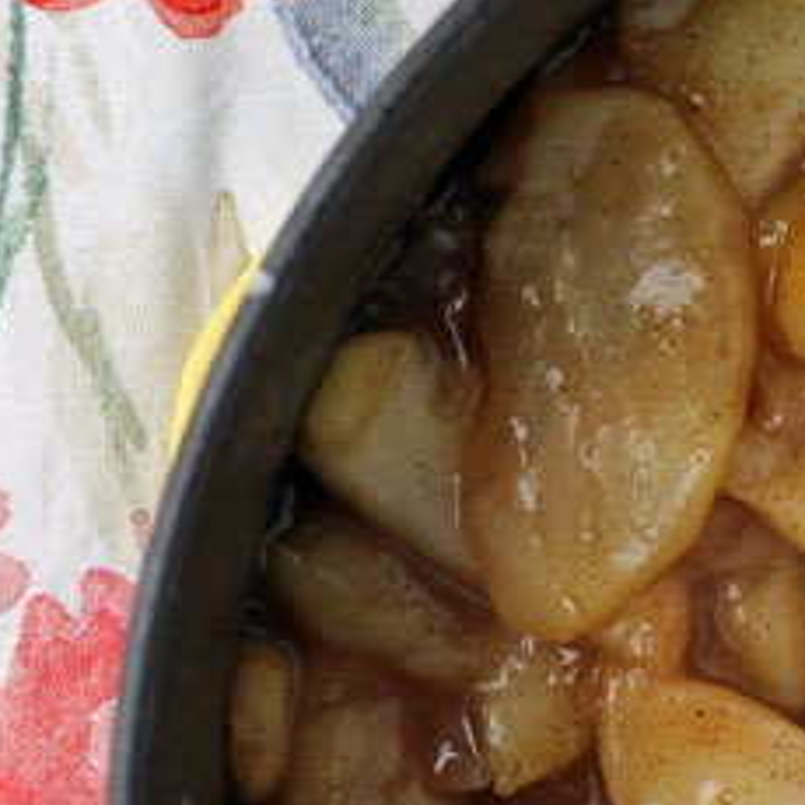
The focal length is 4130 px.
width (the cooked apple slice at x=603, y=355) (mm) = 34
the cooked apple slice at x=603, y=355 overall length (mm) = 67
